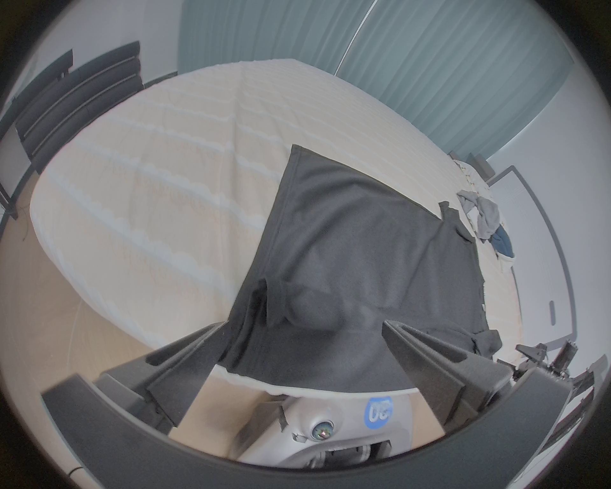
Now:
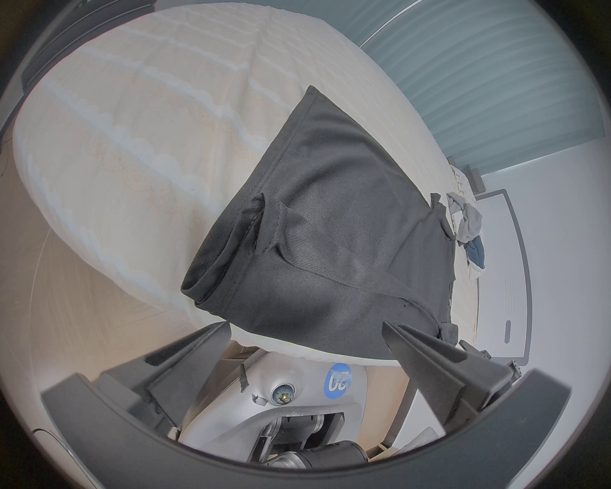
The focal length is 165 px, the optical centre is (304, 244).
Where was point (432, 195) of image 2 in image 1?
[441, 204]
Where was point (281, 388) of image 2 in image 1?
[320, 425]
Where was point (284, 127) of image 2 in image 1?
[276, 198]
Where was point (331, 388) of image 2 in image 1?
[372, 418]
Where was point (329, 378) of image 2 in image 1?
[369, 409]
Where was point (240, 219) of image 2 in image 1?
[251, 299]
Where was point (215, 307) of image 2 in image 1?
[243, 371]
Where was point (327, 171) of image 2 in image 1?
[323, 229]
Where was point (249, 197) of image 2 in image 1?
[256, 278]
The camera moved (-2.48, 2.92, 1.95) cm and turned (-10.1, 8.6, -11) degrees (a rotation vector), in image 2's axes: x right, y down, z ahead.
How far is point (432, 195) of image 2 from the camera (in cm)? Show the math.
Match in image 1: (441, 204)
Lens distortion: too large to triangulate
Depth by eye ≈ 39.0 cm
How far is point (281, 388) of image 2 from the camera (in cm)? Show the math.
Match in image 1: (320, 425)
Lens distortion: too large to triangulate
Depth by eye ≈ 25.1 cm
